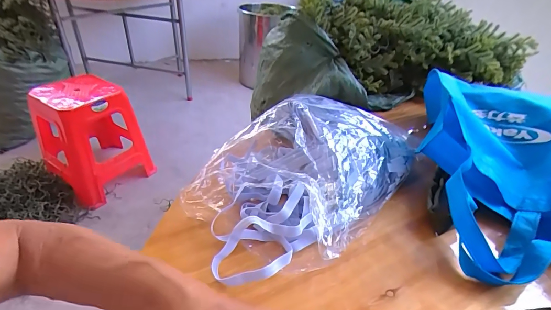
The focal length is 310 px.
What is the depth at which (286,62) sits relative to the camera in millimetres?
761

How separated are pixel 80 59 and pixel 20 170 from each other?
4.347 ft

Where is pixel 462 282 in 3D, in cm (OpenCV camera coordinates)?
(21.5, 14.7, 36.0)

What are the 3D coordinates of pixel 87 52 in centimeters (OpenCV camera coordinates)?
(-143.1, -77.8, 237.6)

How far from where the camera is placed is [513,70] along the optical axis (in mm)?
734

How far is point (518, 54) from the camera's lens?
0.732 meters

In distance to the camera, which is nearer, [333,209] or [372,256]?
[333,209]

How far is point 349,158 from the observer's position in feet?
1.348

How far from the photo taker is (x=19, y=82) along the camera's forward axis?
160.4cm

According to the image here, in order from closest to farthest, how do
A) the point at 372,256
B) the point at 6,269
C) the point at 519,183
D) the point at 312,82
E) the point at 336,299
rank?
the point at 6,269
the point at 336,299
the point at 372,256
the point at 519,183
the point at 312,82

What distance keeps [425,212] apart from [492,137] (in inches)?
6.72

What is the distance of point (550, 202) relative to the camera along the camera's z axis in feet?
1.387

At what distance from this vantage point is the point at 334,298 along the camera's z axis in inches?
13.14

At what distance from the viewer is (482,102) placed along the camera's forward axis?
22.64 inches

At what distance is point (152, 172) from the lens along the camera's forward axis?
1.624m

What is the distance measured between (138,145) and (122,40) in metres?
1.429

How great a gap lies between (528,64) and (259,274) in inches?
82.54

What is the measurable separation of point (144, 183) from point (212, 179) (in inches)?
63.93

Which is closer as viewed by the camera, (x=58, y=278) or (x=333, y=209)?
(x=58, y=278)

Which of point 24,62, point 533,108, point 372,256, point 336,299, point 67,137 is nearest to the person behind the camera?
point 336,299

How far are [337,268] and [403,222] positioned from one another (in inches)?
5.00

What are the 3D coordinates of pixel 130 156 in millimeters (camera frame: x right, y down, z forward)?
(-680, 6, 1469)
